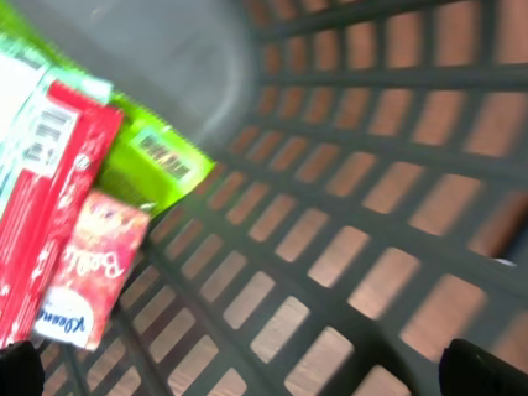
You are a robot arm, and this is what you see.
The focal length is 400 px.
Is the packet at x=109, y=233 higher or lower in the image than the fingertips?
Higher
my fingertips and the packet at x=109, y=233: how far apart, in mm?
About 119 mm
